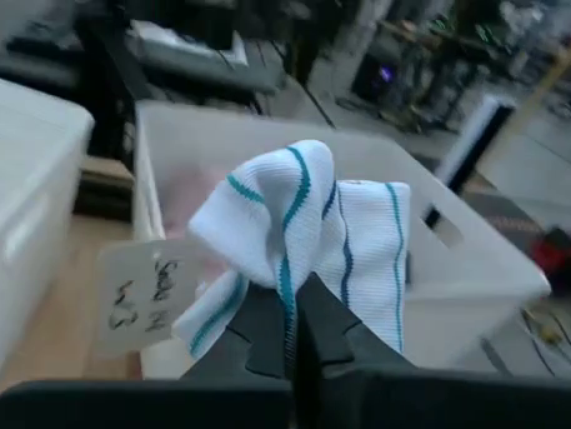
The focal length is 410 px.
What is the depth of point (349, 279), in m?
0.111
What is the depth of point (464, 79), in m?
4.019
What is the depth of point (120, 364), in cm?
43.8
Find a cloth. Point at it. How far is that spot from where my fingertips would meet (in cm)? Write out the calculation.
Where the fingertips would meet: at (268, 295), depth ≈ 10.9 cm
Cloth: at (290, 223), depth ≈ 9.2 cm
Forward = object depth - fingertip depth = 9.2 - 10.9 = -1.7 cm
Right of the fingertips ≈ 0.3 cm
Down from the fingertips ≈ -1.9 cm
Distance = √(forward² + right² + down²) = √((-1.7)² + 0.3² + (-1.9)²) = 2.6 cm
